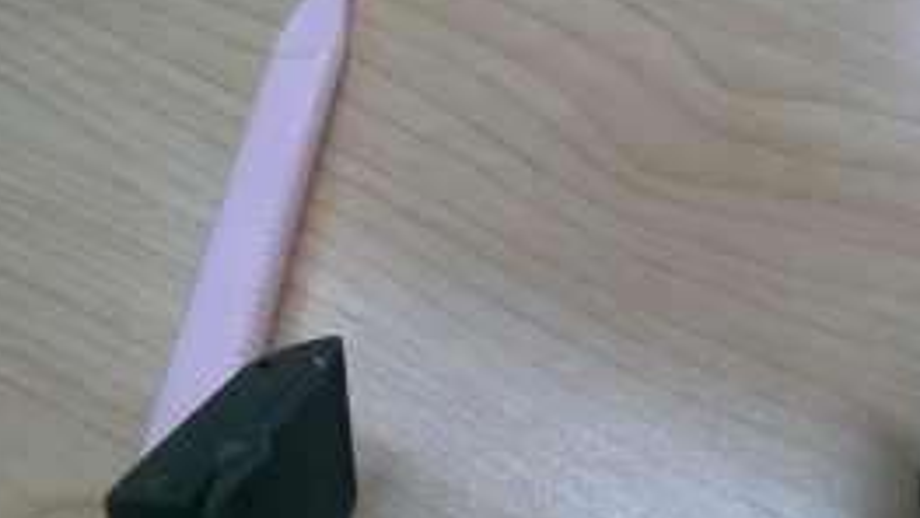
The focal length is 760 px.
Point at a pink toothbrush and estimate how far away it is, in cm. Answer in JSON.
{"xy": [232, 309], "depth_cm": 11.4}
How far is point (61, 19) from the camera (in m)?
0.152
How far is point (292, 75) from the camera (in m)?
0.137
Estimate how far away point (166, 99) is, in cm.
14.1
